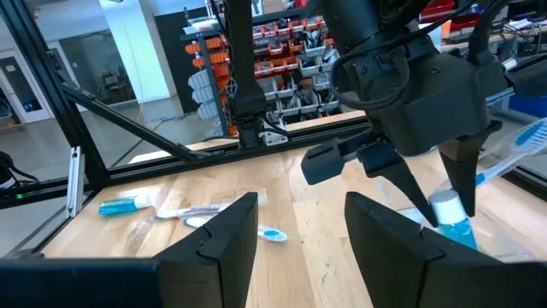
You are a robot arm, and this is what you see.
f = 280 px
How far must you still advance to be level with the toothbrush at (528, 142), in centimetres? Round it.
8 cm
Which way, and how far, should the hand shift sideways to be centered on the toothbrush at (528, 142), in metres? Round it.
0.17 m right
